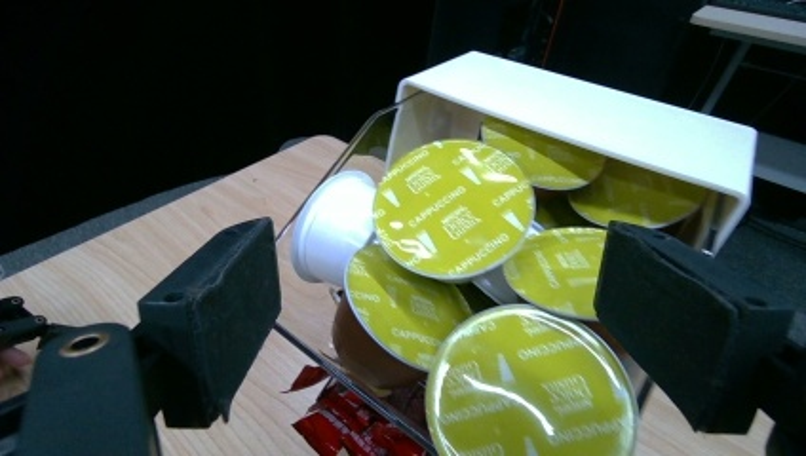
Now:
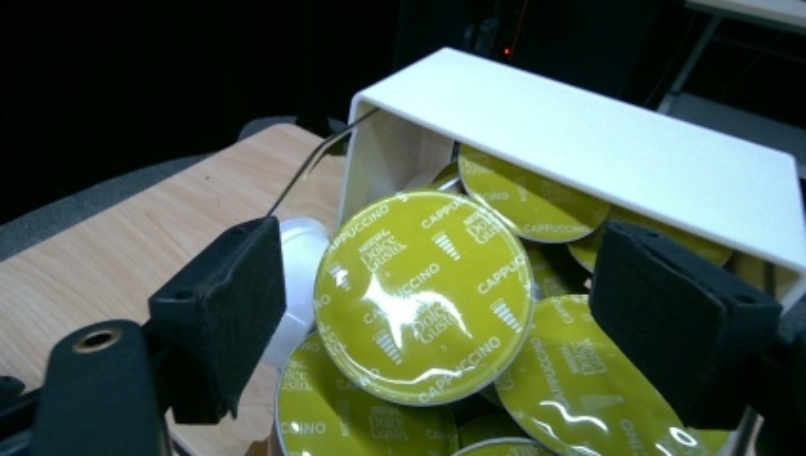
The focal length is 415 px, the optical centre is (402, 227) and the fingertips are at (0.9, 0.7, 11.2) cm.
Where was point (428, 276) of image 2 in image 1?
[457, 195]
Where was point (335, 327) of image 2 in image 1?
[388, 230]
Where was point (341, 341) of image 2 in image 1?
[392, 238]
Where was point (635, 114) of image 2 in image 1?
[632, 98]
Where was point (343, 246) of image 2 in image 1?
[394, 177]
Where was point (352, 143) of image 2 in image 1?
[398, 117]
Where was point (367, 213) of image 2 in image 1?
[412, 155]
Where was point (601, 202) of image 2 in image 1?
[597, 160]
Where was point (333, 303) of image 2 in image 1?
[387, 215]
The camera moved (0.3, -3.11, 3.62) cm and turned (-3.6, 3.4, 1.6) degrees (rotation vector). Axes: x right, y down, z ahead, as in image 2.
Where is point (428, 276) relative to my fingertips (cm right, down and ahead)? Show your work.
Match in image 1: (457, 195)
Lens distortion: small
With the camera's turn undone = (457, 195) rotated by (3.6, -3.4, -1.6) degrees = (431, 168)
Parallax in y = 168 − 276 = -108 px
Pixels from centre = 168 − 227 = -59 px
Depth = (focal length × move down − pixels from centre × move ahead) ÷ parallax = (415 × (-3.11) − (-59) × 3.62) ÷ (-108) = (-1290.65 − (-213.58)) ÷ (-108) = -1077.07 ÷ (-108) = 10.0 cm
Right of the camera = (x − centre x) × depth ÷ focal length = (428 − 402) × 10.0 ÷ 415 = 0.6 cm
Down from the camera = (y − centre y) × depth ÷ focal length = (276 − 227) × 10.0 ÷ 415 = 1.2 cm
Offset = (right, down, depth) − fingertips = (0.6, 1.2, 10.0) − (0.9, 0.7, 11.2) = (-0.3, 0.5, -1.2) cm
Between the fingers? yes
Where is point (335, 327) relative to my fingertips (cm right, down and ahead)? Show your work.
Match in image 1: (388, 230)
Lens distortion: small
With the camera's turn undone = (388, 230) rotated by (3.6, -3.4, -1.6) degrees = (363, 205)
Parallax in y = 205 − 327 = -122 px
Pixels from centre = 205 − 227 = -22 px
Depth = (focal length × move down − pixels from centre × move ahead) ÷ parallax = (415 × (-3.11) − (-22) × 3.62) ÷ (-122) = (-1290.65 − (-79.64)) ÷ (-122) = -1211.01 ÷ (-122) = 9.9 cm
Right of the camera = (x − centre x) × depth ÷ focal length = (335 − 402) × 9.9 ÷ 415 = -1.6 cm
Down from the camera = (y − centre y) × depth ÷ focal length = (327 − 227) × 9.9 ÷ 415 = 2.4 cm
Offset = (right, down, depth) − fingertips = (-1.6, 2.4, 9.9) − (0.9, 0.7, 11.2) = (-2.5, 1.7, -1.3) cm
Between the fingers? maybe
